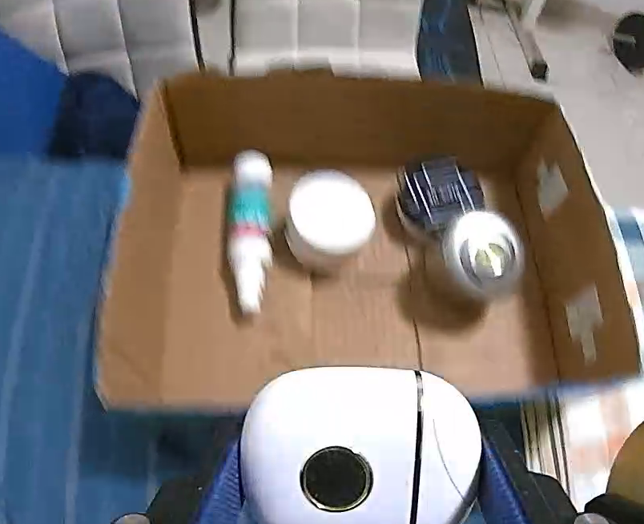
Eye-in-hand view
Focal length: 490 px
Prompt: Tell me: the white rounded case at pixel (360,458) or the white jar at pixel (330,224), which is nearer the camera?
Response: white rounded case

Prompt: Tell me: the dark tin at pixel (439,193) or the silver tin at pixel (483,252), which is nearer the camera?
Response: silver tin

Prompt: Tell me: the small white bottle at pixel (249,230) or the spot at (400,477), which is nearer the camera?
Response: spot at (400,477)

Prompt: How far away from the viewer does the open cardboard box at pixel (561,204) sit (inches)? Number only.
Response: 14.4

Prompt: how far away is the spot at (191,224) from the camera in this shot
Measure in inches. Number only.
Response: 16.1

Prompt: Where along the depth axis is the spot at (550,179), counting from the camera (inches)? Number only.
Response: 15.1

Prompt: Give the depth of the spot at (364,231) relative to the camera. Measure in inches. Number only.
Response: 14.8

